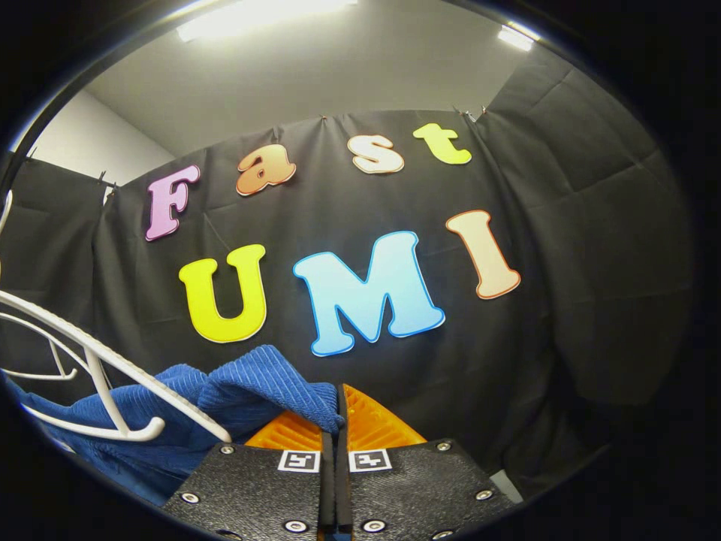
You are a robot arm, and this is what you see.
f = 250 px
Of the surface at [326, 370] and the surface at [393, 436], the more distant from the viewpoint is the surface at [326, 370].
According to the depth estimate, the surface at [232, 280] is 66.7 cm from the camera.
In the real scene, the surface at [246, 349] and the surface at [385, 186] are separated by 71.3 cm, point to point.
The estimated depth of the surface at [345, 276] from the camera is 66.8 cm.
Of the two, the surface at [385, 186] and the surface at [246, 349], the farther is the surface at [385, 186].
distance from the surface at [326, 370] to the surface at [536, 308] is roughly 72.5 cm
